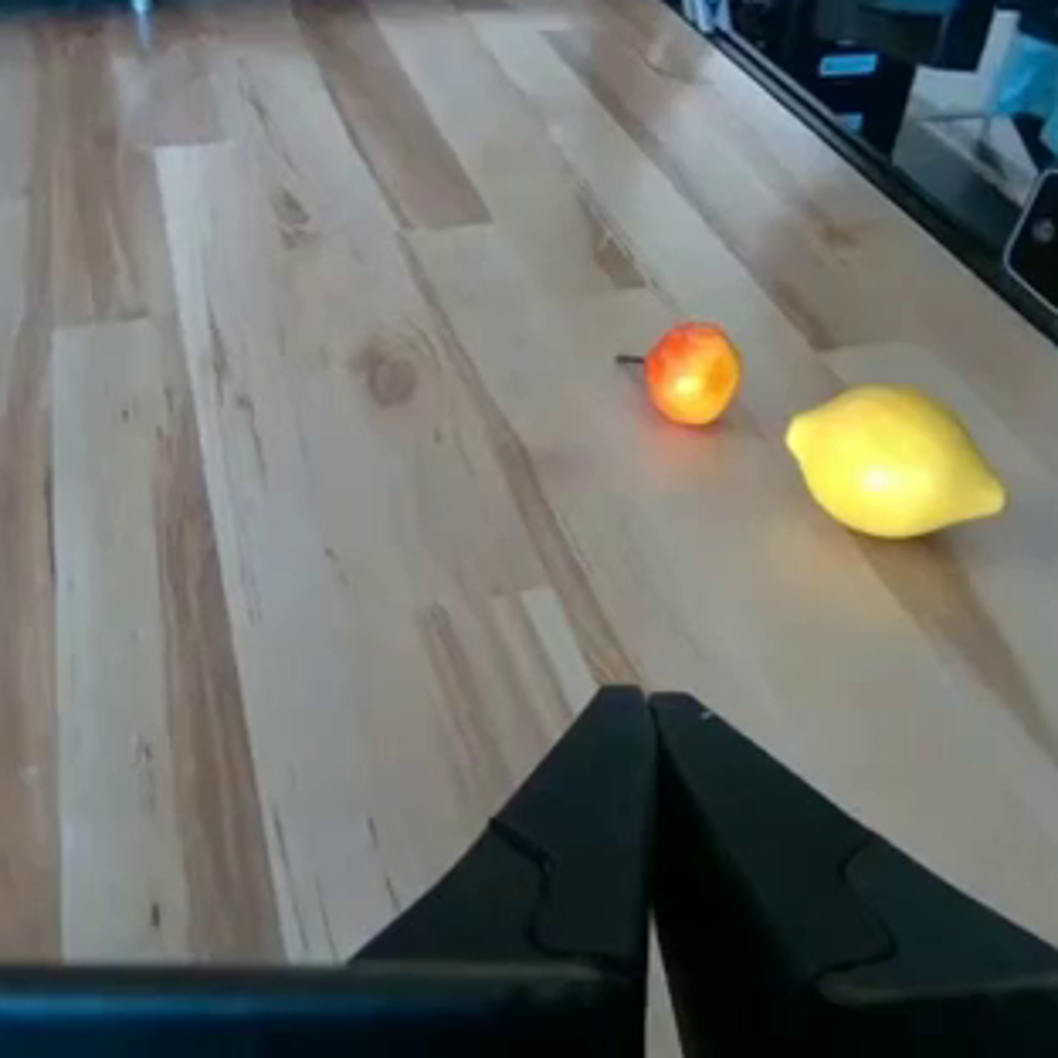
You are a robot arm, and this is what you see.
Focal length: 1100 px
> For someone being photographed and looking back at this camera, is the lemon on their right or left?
left
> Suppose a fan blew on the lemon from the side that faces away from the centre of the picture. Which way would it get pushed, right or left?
left
